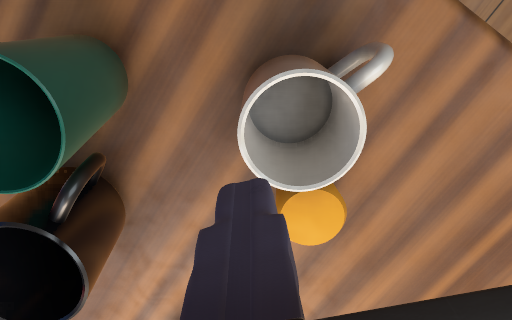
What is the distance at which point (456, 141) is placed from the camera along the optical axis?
319 millimetres

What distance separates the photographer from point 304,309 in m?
0.388

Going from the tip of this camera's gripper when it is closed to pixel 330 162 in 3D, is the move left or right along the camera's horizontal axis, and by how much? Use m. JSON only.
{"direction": "right", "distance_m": 0.053}

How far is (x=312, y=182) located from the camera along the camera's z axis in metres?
0.246

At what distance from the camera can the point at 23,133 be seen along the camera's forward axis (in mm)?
251

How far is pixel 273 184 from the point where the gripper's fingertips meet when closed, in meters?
0.091

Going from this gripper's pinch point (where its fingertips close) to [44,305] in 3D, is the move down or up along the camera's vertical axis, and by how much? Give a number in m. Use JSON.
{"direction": "down", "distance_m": 0.092}

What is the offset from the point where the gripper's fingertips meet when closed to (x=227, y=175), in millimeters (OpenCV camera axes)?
(-22, -4, 177)

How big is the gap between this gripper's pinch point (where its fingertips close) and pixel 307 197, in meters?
0.140

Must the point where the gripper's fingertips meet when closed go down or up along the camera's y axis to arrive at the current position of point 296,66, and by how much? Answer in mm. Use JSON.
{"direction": "up", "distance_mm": 72}

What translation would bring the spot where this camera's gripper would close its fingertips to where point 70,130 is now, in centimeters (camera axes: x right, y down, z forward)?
(-9.1, -3.2, 4.1)

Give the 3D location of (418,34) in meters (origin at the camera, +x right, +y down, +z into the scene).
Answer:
(0.122, -0.094, 0.286)

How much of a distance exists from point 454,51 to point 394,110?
0.199 feet

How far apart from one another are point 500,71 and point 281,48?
17.2 centimetres

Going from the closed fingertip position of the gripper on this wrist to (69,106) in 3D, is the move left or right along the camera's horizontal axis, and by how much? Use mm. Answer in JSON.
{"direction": "left", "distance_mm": 91}

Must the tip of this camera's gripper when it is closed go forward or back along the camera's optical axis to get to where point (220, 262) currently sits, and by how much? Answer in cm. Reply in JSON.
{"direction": "back", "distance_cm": 4.9}

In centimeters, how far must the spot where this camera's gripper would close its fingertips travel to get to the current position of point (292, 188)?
9.6

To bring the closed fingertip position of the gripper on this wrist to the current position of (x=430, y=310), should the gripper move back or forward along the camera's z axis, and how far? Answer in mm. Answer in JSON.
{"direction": "back", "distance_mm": 93}

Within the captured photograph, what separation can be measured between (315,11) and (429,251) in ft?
0.802

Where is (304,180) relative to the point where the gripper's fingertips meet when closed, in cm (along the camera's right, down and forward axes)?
(3.5, -0.3, 9.9)
